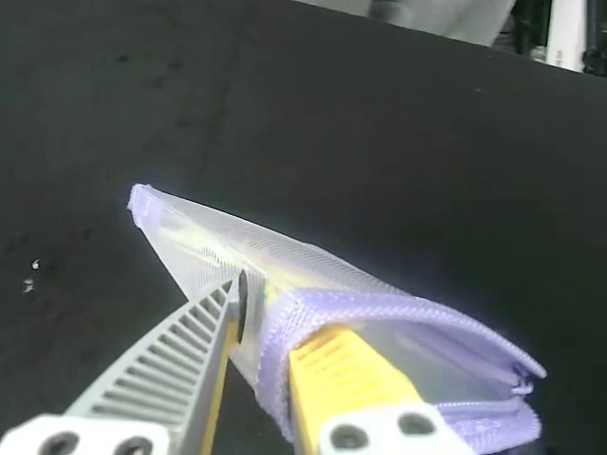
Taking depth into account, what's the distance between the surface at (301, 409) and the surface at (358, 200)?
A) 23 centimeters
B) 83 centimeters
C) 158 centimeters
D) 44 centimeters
A

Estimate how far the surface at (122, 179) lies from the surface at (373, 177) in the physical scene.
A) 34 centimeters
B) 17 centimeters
B

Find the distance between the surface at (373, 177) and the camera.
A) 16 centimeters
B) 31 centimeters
B

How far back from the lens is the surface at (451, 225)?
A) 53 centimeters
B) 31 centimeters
B

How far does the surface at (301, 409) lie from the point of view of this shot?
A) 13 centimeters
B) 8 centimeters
B

